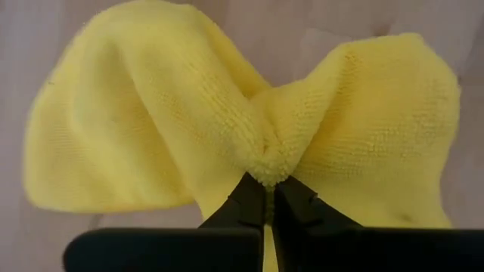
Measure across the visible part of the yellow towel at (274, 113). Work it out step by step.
Real size ≈ 21.8 cm
Edge pixels: (34, 102), (457, 122)
Size in the image = √((457 − 34)² + (122 − 102)²) = 423 px
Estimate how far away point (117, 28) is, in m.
0.11
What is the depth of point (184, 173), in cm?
12.7
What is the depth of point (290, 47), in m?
0.15
